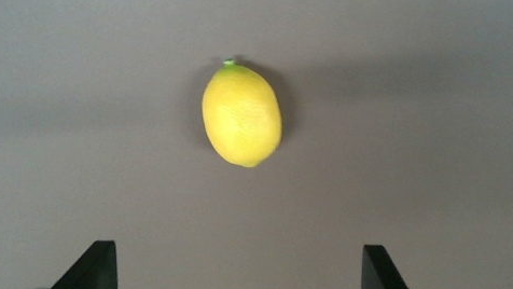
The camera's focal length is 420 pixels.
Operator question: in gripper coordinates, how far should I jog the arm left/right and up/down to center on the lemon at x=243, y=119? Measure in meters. left 0.009, then up 0.038
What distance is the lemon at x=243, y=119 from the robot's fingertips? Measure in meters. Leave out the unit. 0.177
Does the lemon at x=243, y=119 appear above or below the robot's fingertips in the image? above
